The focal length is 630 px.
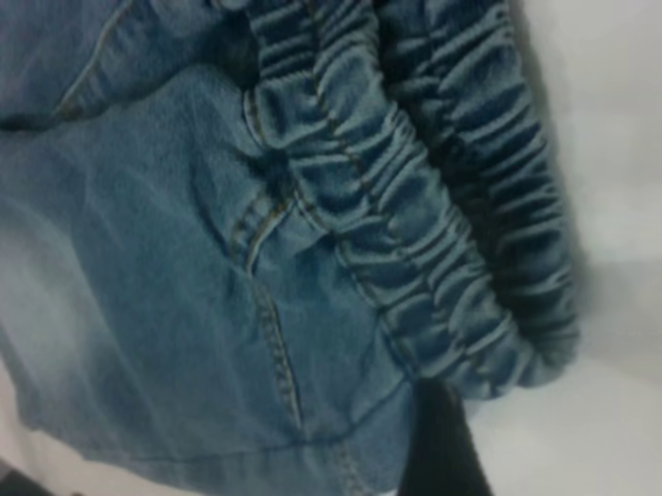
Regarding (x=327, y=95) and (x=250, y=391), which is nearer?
(x=327, y=95)

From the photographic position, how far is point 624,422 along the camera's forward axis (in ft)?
0.557

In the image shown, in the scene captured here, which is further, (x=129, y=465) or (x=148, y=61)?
(x=129, y=465)

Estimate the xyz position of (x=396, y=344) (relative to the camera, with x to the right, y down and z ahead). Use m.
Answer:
(0.020, 0.025, 0.176)

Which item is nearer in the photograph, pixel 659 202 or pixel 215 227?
pixel 659 202

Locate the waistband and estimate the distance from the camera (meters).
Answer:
(446, 257), 0.152 meters

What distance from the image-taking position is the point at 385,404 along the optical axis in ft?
0.634

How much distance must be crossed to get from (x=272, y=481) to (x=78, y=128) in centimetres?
16.3

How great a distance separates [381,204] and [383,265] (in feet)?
0.055

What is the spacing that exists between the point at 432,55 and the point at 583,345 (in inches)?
3.41

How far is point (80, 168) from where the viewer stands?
26.5cm

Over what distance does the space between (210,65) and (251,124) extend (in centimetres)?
2.5

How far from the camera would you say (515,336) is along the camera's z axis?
15.0cm

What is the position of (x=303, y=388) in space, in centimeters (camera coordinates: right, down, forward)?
(-0.8, 4.7, 22.3)

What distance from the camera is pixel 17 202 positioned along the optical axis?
0.346 meters

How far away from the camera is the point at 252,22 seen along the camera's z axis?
0.168 m

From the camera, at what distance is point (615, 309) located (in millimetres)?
161

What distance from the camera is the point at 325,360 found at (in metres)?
0.208
